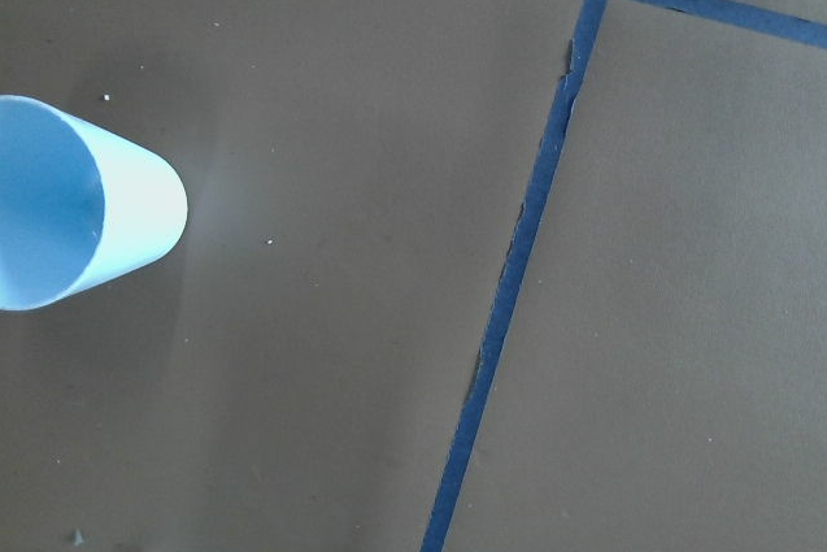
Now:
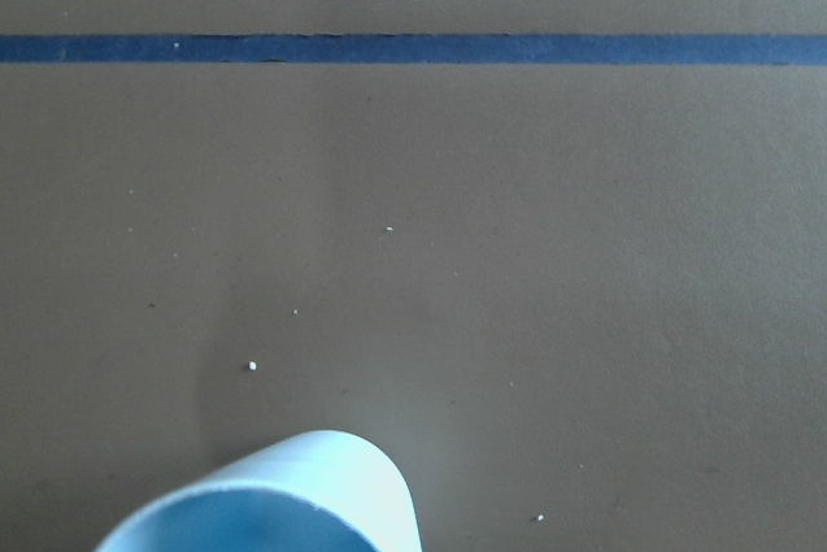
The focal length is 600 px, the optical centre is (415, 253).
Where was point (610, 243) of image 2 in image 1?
[360, 70]
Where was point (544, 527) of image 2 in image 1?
[271, 249]
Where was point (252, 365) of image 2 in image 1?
[106, 97]
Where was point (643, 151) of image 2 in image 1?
[398, 11]
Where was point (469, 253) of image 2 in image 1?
[265, 55]
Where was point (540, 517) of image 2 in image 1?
[270, 242]
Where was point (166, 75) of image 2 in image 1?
out of view
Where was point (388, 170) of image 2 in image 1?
out of view
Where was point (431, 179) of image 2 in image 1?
out of view
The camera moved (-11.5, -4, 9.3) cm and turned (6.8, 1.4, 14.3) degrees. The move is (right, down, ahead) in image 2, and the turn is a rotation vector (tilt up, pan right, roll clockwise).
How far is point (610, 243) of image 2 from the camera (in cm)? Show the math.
In image 1: (360, 70)
Lens distortion: small
Without the rotation = (360, 70) rotated by (-6.8, -1.4, -14.3) degrees = (313, 165)
Disparity in x = 313 - 610 = -297 px
Pixels from centre = 313 - 415 = -102 px
Depth = (focal length · move right - pixels from centre · move ahead) / disparity = (600 · (-11.5) - (-102) · 9.3) / (-297) = (-6900 - (-948.6)) / (-297) = -5951.4 / (-297) = 20.0 cm
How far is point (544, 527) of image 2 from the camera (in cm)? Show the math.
In image 1: (271, 249)
Lens distortion: small
Without the rotation = (271, 249) rotated by (-6.8, -1.4, -14.3) degrees = (267, 358)
Disparity in x = 267 - 544 = -277 px
Pixels from centre = 267 - 415 = -148 px
Depth = (focal length · move right - pixels from centre · move ahead) / disparity = (600 · (-11.5) - (-148) · 9.3) / (-277) = (-6900 - (-1376.4)) / (-277) = -5523.6 / (-277) = 19.9 cm
